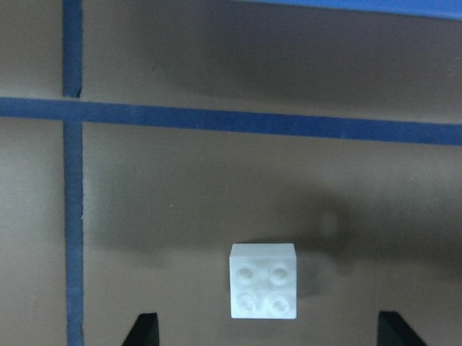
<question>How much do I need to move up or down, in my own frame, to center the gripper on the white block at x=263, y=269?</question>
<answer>Up by 1.8 cm.</answer>
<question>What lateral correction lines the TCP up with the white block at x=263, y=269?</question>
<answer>Left by 0.2 cm.</answer>
